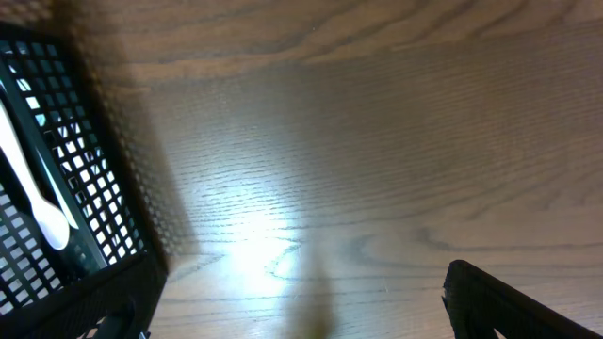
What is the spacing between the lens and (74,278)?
32.8cm

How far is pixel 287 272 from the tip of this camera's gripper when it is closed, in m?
0.259

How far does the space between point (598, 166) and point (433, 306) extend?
22.1 centimetres

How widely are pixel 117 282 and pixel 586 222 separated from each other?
424 millimetres

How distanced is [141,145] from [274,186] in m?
0.134

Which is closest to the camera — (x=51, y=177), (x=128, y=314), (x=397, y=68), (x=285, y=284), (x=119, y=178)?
(x=128, y=314)

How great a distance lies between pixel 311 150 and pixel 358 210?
8.1cm

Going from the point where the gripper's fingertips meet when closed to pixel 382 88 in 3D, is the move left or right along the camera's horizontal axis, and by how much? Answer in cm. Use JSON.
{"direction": "right", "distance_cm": 7.5}

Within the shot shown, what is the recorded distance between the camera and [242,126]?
28.6cm

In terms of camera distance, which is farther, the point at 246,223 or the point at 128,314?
the point at 246,223

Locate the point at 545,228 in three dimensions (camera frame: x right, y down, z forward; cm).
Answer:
(26.2, 6.4, 32.0)

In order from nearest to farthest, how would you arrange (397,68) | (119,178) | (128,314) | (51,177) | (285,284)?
(128,314) → (51,177) → (397,68) → (119,178) → (285,284)

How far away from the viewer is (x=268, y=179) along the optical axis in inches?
11.94

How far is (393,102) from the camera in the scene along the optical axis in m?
0.278

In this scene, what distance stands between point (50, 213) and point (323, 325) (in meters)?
0.318

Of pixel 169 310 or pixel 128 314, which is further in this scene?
pixel 169 310

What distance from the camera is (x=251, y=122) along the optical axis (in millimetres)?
284

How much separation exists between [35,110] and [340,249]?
0.939 ft

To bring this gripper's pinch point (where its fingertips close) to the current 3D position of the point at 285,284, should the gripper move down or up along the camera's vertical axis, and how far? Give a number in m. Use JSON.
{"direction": "down", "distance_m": 0.097}

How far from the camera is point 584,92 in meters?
0.274

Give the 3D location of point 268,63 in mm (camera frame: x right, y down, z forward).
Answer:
(-27, -92, 267)

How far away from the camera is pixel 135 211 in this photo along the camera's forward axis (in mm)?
303

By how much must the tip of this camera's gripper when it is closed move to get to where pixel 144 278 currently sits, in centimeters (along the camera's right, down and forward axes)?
(-4.6, -0.2, -0.4)

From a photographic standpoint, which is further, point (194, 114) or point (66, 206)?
point (194, 114)

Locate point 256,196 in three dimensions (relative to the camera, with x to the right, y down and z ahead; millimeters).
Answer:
(-42, 28, 309)

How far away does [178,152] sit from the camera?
294mm

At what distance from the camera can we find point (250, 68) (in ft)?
0.881
